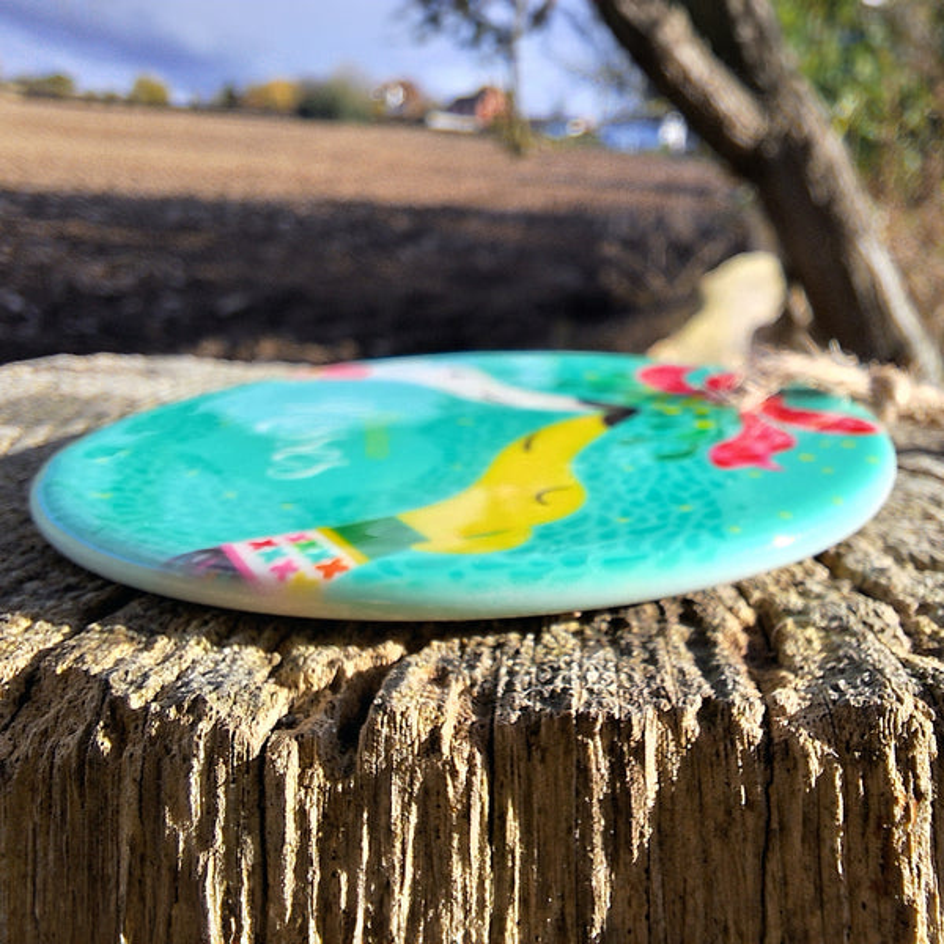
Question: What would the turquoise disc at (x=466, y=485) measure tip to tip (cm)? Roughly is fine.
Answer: 9 cm.

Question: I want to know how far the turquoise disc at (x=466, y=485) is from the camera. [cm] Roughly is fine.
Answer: 15 cm.

